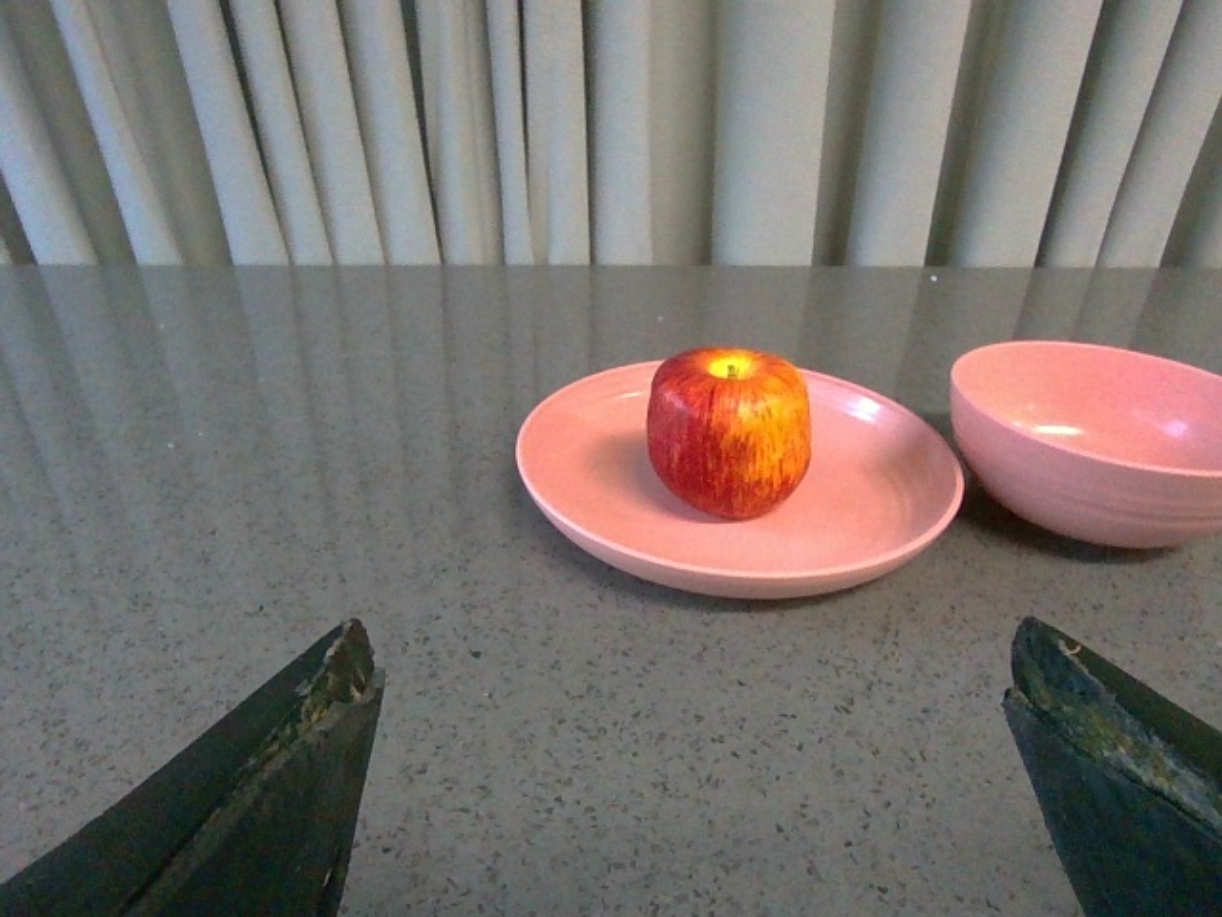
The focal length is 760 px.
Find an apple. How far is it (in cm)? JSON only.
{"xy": [728, 421], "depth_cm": 29.8}
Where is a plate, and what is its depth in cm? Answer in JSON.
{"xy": [881, 491], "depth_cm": 35.2}
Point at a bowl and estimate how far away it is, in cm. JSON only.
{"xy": [1117, 434], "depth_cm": 37.3}
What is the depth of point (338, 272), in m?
0.708
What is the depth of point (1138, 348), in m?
0.554
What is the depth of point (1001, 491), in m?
0.324
